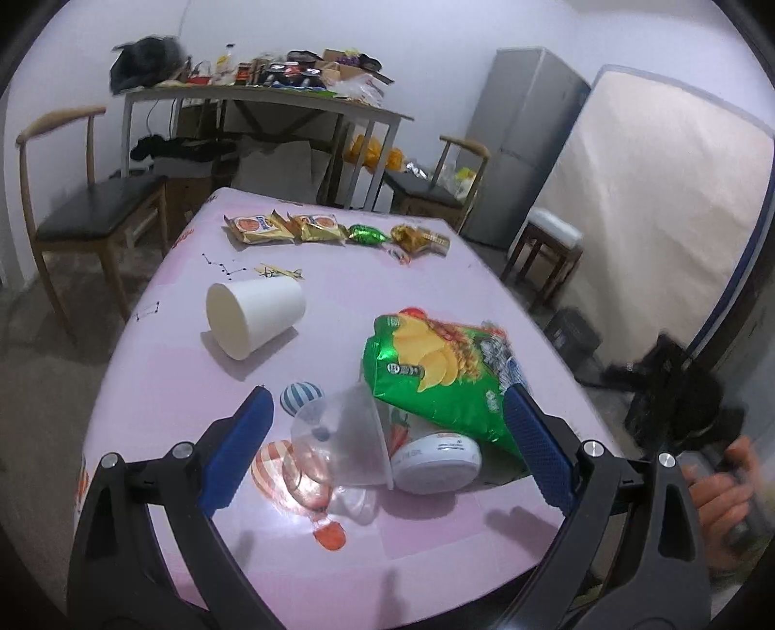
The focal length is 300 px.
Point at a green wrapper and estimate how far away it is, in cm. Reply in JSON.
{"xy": [362, 235], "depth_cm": 52.4}
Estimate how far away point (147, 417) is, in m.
0.170
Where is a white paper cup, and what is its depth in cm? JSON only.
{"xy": [248, 313], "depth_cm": 21.9}
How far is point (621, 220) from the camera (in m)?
1.297
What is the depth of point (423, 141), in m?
2.224
